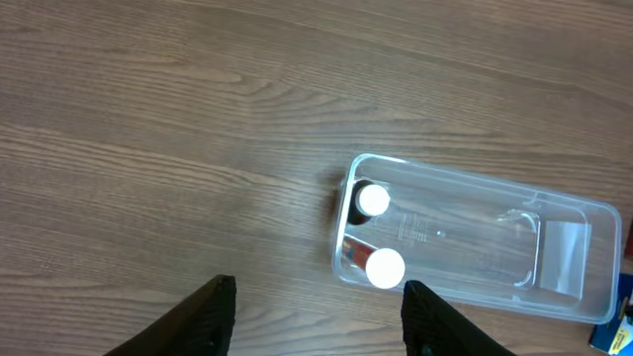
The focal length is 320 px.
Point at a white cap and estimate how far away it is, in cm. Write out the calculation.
Pixel: (386, 262)
Edges: (365, 268), (405, 268)
Size in pixels = 405 - 365 = 40 px
Physical size ≈ 3.4 cm
Distance = focal length · physical size / size in pixels = 320 · 3.4 / 40 = 27.2 cm
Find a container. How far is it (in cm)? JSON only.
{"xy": [508, 245], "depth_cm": 44.4}
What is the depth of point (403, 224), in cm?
42.6
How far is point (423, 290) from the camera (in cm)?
8.4
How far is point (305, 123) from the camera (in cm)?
42.3
